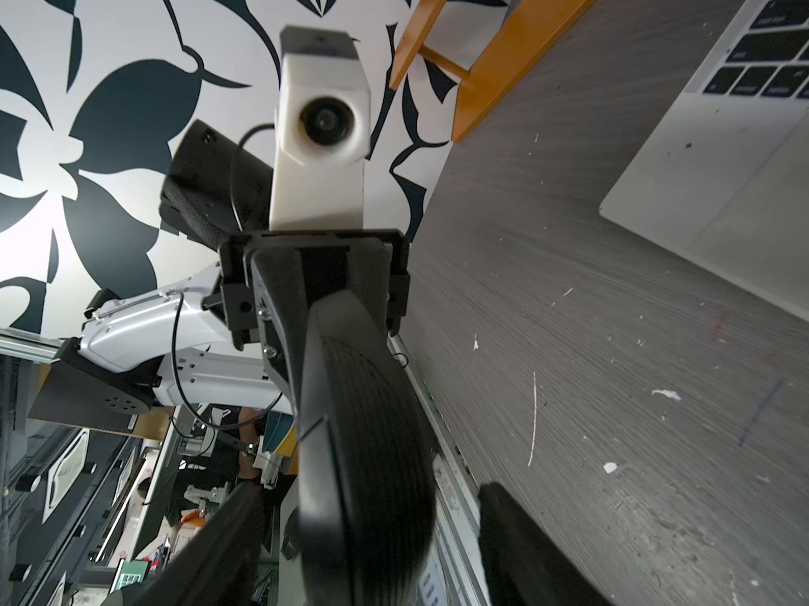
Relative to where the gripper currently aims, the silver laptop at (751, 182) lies 8.8 inches to the right and 2.2 inches up.
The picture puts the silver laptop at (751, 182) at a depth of 8.0 inches.
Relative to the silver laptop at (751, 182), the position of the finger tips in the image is lower.
